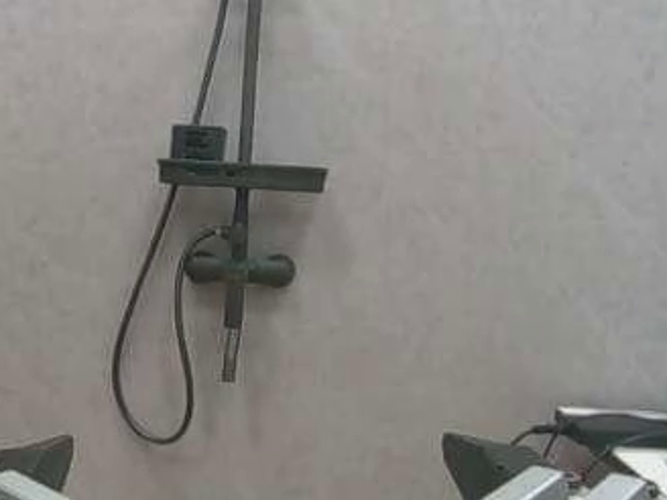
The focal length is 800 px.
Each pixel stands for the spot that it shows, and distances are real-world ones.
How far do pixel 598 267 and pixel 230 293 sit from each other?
2.107 ft

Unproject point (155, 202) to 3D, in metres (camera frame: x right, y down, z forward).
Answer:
(-0.319, -0.085, 1.406)

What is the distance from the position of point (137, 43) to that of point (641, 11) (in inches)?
33.82

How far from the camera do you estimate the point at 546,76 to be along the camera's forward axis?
143.2 centimetres

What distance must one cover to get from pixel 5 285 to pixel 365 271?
65.3cm

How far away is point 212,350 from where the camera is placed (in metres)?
1.430

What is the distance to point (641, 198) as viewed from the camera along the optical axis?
57.31 inches

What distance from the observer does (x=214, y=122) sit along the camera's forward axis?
1.405 metres

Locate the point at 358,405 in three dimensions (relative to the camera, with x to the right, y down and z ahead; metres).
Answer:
(0.042, 0.280, 1.452)

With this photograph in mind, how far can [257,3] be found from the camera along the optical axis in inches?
52.72

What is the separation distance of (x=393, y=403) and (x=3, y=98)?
35.05 inches

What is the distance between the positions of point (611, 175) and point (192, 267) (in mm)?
735

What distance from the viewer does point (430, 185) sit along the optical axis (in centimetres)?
143.4

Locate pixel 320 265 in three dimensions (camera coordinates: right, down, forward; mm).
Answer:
(-27, 28, 1431)

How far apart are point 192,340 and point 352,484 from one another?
15.42 inches

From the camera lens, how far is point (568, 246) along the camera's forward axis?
1.454 meters

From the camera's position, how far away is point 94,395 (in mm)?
1422

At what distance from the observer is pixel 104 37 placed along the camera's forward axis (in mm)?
1383
